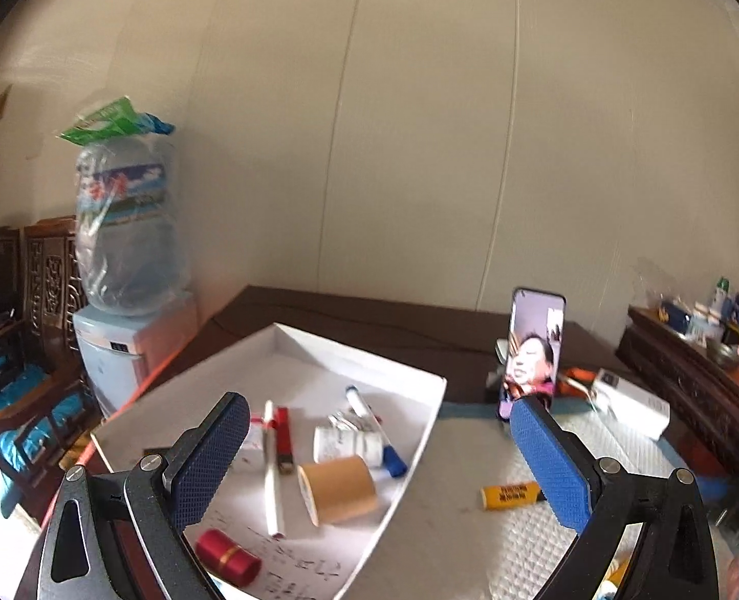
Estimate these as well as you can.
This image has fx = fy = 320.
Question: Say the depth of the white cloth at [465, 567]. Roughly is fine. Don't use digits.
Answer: seventeen centimetres

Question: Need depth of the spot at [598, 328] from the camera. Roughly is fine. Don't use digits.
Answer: seventy-five centimetres

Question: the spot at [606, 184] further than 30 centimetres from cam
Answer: yes

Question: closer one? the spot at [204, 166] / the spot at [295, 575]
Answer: the spot at [295, 575]

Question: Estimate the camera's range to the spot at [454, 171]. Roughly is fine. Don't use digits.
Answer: sixty-four centimetres

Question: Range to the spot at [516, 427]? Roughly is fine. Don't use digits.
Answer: ten centimetres

